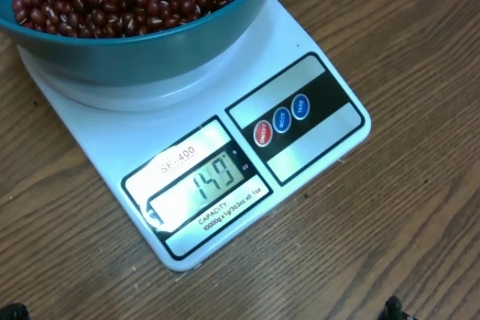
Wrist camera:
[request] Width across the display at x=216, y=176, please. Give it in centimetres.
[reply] Around 2.0cm, I'd say.
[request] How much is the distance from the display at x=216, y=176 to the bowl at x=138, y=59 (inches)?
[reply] Somewhere around 3.2in.
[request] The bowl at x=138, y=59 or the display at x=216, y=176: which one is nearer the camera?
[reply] The bowl is closer.
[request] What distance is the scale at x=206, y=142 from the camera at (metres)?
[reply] 0.206m or so.
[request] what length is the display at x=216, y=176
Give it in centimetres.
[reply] 5.2cm end to end.
